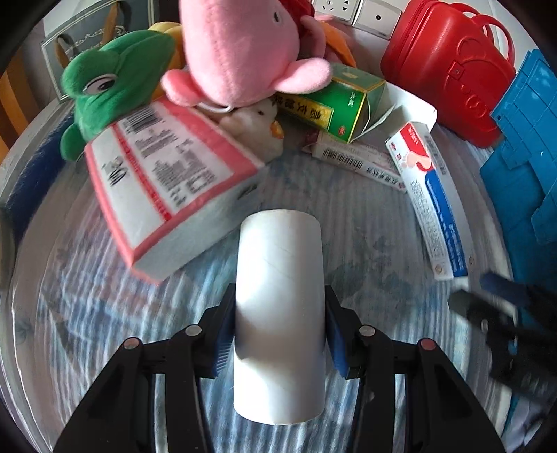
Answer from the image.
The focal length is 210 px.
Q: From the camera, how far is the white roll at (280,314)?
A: I'd say 8.6 cm.
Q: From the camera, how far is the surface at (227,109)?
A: I'd say 11.7 cm.
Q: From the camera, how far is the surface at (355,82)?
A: I'd say 12.4 cm.
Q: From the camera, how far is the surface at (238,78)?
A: I'd say 9.3 cm.
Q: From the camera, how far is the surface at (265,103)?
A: I'd say 13.2 cm.
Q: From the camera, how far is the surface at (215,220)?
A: I'd say 10.8 cm.
